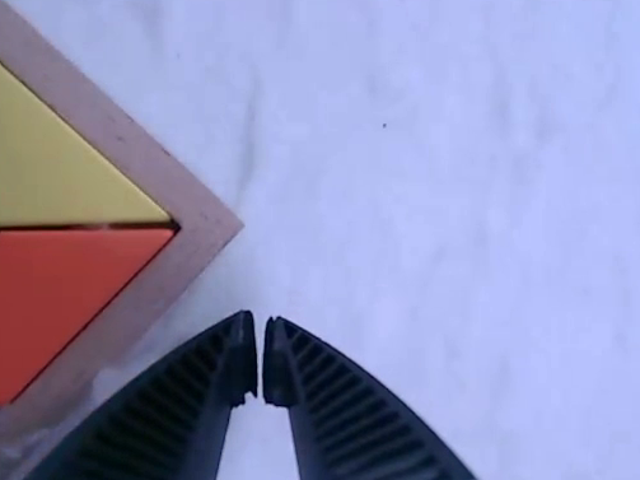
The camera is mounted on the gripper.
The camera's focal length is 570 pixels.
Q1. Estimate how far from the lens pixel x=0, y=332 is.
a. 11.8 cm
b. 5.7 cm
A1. a

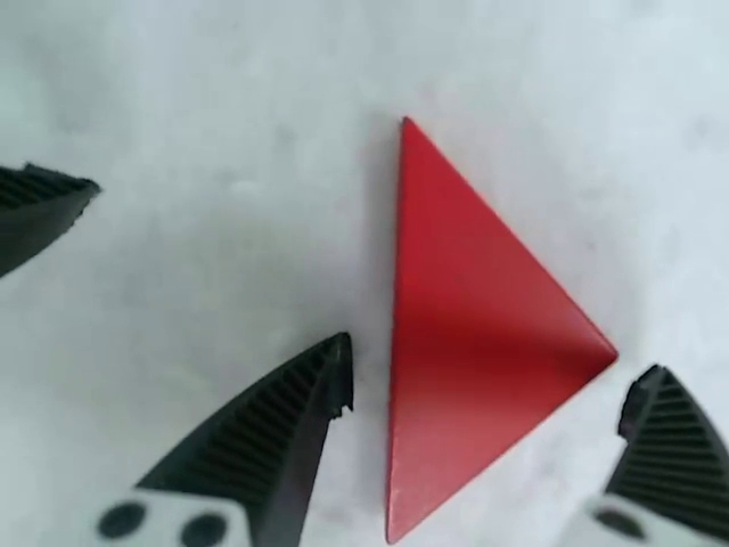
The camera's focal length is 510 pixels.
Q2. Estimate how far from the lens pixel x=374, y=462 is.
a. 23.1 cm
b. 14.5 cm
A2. b

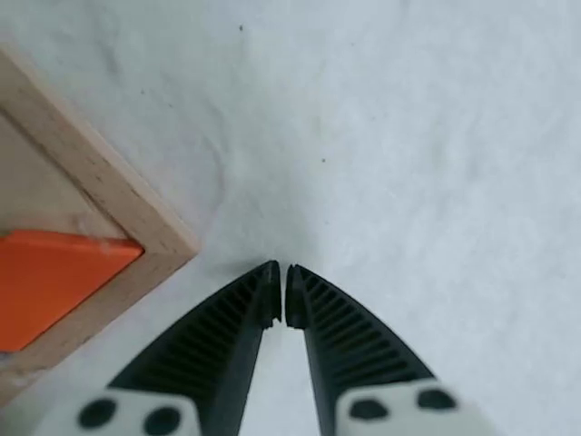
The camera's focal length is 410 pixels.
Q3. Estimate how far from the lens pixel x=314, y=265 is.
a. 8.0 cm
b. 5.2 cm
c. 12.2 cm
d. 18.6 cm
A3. c

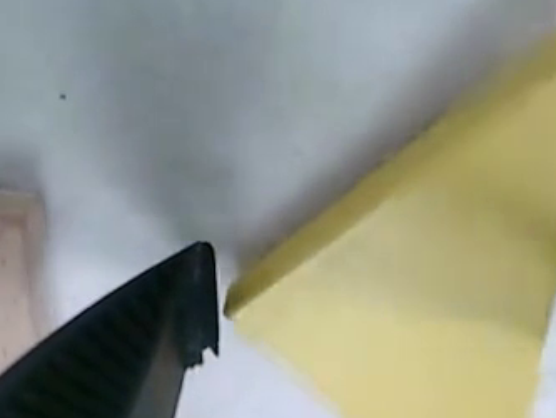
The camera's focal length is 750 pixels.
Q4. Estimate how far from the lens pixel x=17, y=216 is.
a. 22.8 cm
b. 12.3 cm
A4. b

